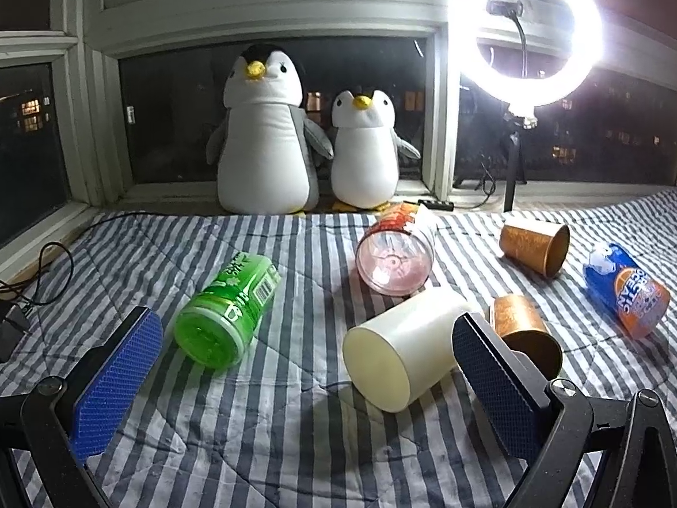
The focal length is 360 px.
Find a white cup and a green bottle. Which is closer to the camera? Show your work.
White cup: at (400, 352), depth ≈ 21.8 cm
Green bottle: at (215, 329), depth ≈ 26.9 cm
Compare the depths: 21.8 < 26.9
Closer: white cup
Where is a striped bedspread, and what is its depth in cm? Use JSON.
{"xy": [269, 451], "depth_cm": 20.9}
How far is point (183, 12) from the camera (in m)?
0.557
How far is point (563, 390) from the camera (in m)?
0.062
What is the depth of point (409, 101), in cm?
66.2
